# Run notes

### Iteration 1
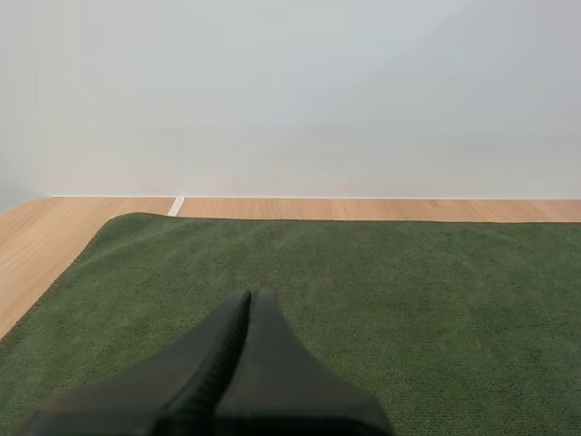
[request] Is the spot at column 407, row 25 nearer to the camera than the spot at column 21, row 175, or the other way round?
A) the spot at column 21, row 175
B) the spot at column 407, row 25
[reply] B) the spot at column 407, row 25
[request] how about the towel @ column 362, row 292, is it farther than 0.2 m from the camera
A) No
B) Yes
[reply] B) Yes
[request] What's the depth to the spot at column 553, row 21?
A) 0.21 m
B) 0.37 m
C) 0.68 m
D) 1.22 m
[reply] B) 0.37 m
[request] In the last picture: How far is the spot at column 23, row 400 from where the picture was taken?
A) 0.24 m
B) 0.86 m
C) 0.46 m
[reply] A) 0.24 m

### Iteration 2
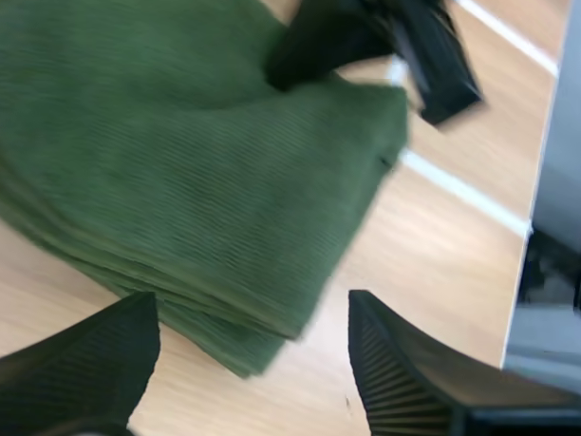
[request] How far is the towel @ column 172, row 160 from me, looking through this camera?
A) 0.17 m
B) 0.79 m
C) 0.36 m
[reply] A) 0.17 m
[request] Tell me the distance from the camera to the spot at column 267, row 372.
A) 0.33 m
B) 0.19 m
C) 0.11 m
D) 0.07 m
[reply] B) 0.19 m

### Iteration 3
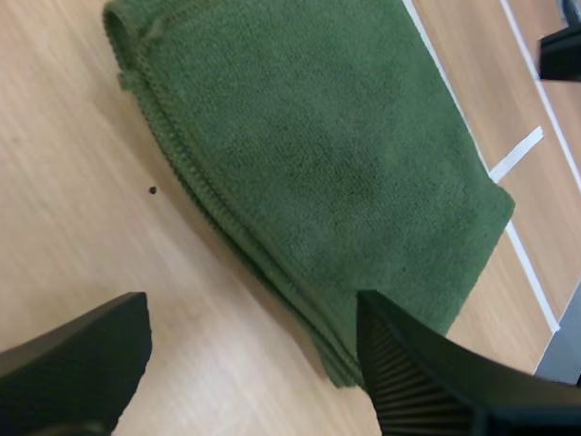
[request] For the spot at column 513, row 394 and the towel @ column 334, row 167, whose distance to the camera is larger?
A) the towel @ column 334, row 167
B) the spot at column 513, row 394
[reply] A) the towel @ column 334, row 167
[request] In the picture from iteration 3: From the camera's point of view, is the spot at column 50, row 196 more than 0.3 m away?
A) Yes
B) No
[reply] B) No
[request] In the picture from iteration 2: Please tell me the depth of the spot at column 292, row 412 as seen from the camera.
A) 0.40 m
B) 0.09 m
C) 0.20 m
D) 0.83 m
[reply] C) 0.20 m
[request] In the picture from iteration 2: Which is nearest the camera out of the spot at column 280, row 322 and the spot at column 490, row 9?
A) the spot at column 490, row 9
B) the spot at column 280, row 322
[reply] B) the spot at column 280, row 322
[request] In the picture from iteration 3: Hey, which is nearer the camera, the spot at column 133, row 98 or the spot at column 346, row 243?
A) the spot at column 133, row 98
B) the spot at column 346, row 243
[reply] A) the spot at column 133, row 98
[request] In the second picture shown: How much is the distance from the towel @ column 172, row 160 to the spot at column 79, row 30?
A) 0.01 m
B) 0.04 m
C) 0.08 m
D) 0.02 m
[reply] C) 0.08 m
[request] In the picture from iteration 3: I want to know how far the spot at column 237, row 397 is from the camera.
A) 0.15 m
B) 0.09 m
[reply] A) 0.15 m
